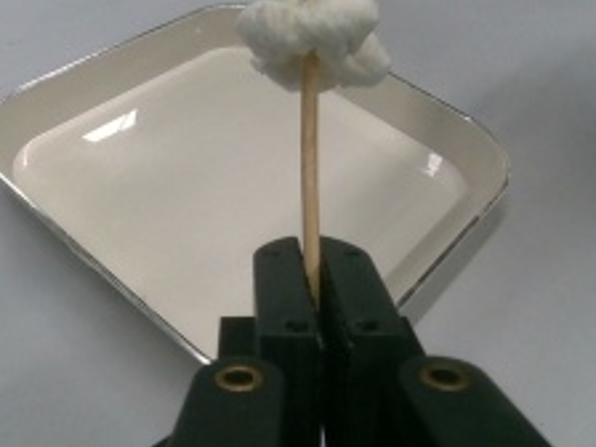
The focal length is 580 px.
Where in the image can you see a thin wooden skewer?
(309, 184)

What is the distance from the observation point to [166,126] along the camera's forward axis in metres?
0.225

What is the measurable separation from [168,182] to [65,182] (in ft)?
0.119

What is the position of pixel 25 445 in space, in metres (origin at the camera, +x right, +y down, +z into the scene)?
(-0.069, 0.056, 0.136)

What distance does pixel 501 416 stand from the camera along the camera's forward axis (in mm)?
64

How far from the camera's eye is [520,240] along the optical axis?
0.221 metres

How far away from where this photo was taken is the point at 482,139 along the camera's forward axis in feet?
0.759

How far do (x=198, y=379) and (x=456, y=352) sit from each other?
0.422 feet

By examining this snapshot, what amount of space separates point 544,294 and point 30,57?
226 mm

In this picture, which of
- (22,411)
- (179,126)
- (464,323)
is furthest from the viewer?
(179,126)

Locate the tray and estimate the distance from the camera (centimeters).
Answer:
[1, 134], 19.1 centimeters

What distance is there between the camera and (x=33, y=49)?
247 mm

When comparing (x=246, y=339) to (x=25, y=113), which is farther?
(x=25, y=113)

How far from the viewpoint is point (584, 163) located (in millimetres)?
262

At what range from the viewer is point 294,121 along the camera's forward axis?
24.2cm

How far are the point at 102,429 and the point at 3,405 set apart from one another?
27 mm

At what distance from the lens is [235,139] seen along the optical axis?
22.8cm

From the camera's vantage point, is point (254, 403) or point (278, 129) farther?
point (278, 129)

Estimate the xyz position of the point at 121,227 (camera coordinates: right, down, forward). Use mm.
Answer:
(-59, 1, 187)
